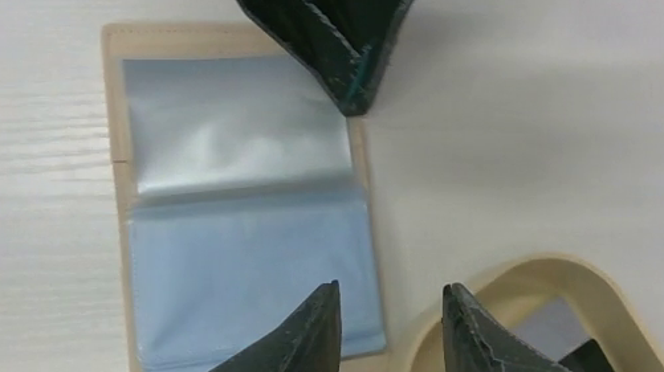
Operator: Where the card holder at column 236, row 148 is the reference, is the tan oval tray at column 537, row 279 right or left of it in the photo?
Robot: right
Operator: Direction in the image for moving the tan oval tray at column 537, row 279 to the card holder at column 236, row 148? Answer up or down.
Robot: up
